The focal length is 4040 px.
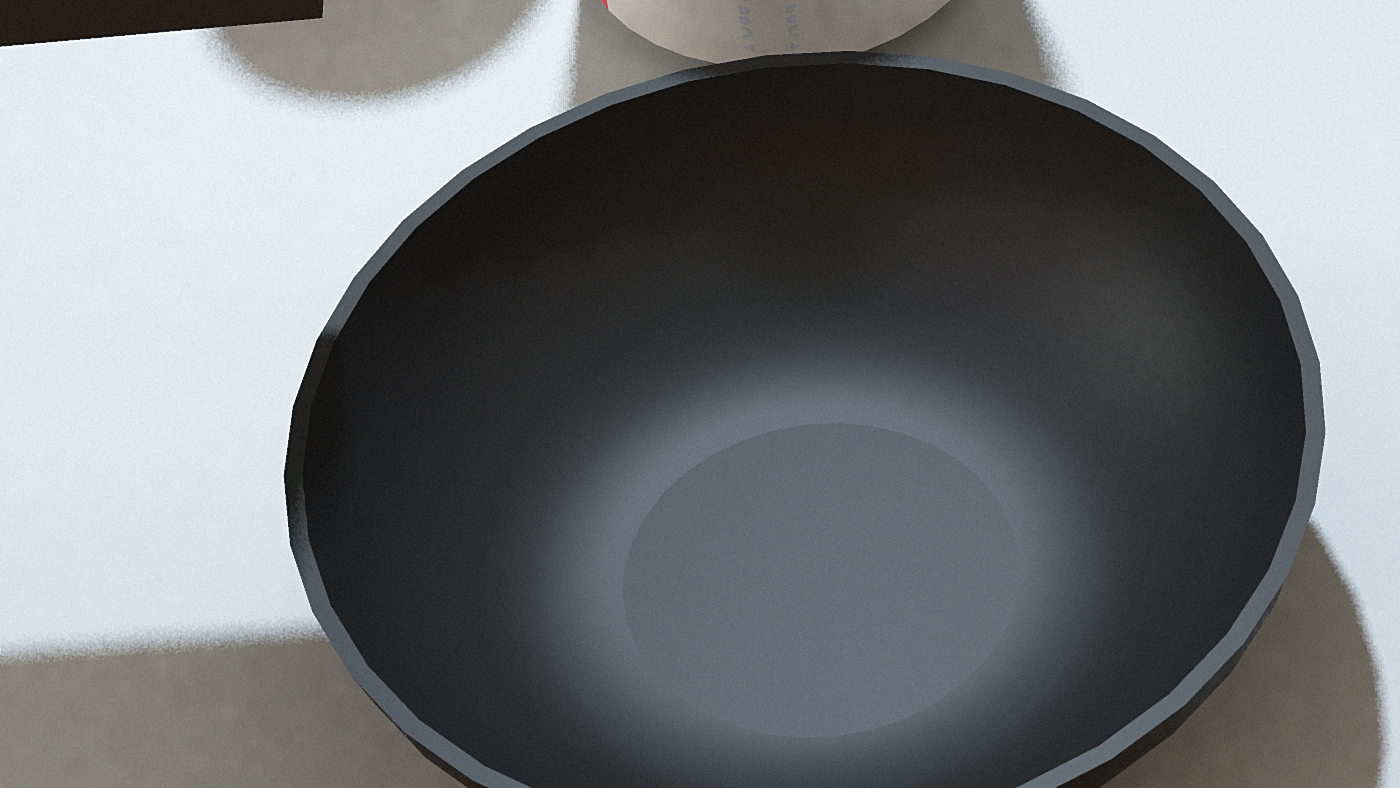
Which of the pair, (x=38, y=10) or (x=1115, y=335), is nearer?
(x=38, y=10)

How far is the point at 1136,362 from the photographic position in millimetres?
674

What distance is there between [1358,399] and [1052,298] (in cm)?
5.5

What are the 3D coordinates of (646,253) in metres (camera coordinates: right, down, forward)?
(-0.009, -0.024, 0.697)

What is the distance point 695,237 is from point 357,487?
8.1 cm

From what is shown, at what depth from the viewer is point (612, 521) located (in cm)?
67.9

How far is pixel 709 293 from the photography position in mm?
699

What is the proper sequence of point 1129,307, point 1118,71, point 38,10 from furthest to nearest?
point 1118,71 → point 1129,307 → point 38,10

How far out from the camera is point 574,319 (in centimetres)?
69.3

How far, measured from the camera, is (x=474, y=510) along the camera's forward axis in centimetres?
67.3

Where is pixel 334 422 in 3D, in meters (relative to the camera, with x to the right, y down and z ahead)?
(-0.059, 0.005, 0.657)

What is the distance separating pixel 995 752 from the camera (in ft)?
2.092

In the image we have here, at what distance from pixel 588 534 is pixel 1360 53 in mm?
174

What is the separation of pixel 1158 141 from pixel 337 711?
0.542 ft

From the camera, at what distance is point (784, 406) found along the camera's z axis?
0.692 m

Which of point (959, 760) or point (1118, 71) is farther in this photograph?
point (1118, 71)

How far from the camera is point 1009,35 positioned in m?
0.751

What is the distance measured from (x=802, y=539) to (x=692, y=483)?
0.023 meters

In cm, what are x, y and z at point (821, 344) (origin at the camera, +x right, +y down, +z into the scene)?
(2.1, -0.9, 69.7)

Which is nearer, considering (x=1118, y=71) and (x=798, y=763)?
(x=798, y=763)

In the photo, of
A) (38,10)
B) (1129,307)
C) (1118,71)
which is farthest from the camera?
(1118,71)

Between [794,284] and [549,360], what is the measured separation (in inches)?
1.77

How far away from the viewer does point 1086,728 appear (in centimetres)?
63.1
